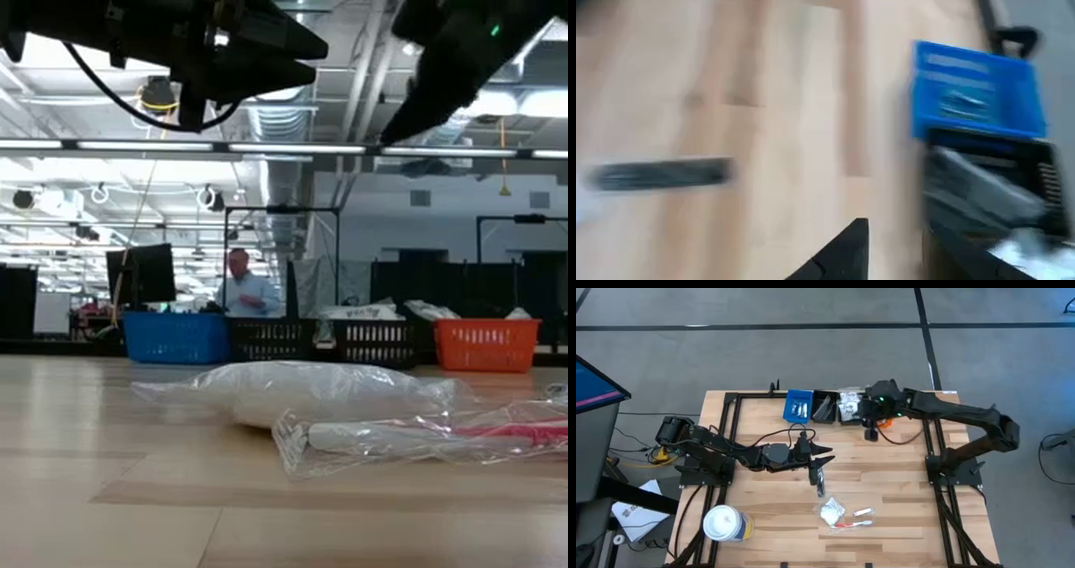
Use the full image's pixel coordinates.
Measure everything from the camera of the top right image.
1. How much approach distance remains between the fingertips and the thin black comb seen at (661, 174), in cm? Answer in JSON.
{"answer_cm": 21.1}
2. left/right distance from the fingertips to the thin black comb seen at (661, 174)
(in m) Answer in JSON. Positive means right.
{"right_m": -0.212}
